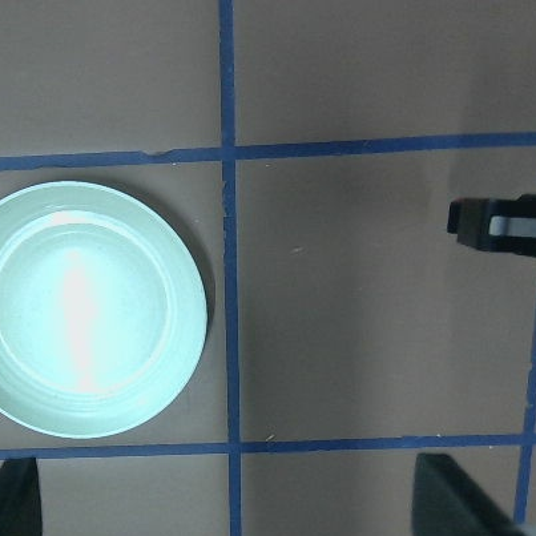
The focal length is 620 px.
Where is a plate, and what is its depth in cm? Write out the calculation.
Location: (77, 298)
Opposite edges: (75, 182), (75, 436)
Apparent size = 436 - 182 = 254 px
Real size: about 19.5 cm
Distance from the camera = focal length * real size / apparent size = 620 * 19.5 / 254 = 47.6 cm
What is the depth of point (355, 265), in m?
0.474
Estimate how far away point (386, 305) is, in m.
0.482
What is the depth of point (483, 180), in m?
0.456
